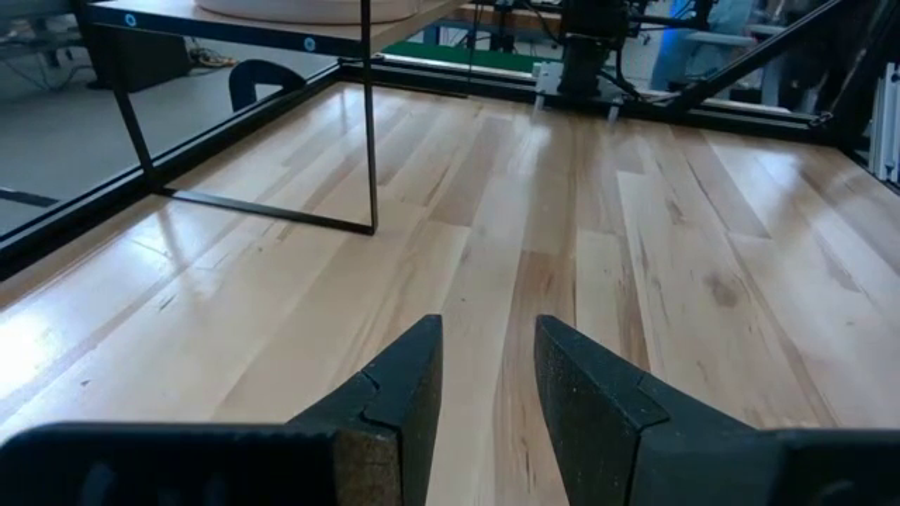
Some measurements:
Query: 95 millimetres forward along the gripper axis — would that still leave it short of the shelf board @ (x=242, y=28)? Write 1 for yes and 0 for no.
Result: 1
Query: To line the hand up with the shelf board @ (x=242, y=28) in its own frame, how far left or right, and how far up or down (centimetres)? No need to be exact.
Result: Left: 14 centimetres, then up: 9 centimetres
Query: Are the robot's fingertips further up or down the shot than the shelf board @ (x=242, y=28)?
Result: Down
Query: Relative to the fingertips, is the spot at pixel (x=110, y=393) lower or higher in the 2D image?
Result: Lower
